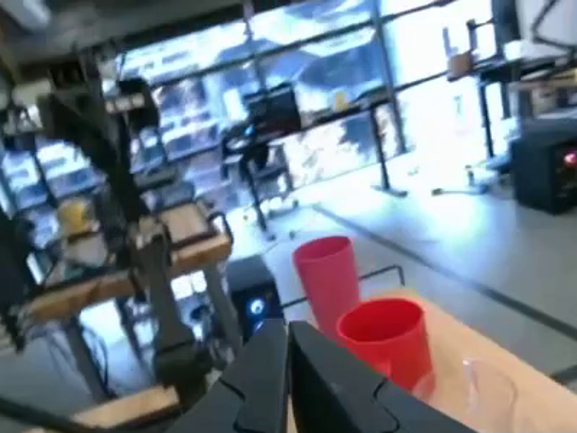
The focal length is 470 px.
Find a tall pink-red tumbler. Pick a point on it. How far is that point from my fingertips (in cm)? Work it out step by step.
Where the fingertips would meet: at (297, 341), depth ≈ 10.9 cm
Tall pink-red tumbler: at (323, 258), depth ≈ 55.9 cm
Ahead = object depth - fingertip depth = 55.9 - 10.9 = 45.0 cm
Right of the fingertips ≈ 7.4 cm
Down from the fingertips ≈ -2.1 cm
Straight-line distance = √(ahead² + right² + down²) = √(45.0² + 7.4² + (-2.1)²) = 45.7 cm
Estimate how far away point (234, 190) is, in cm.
480.1
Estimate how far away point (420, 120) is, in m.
4.580
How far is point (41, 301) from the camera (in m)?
1.746
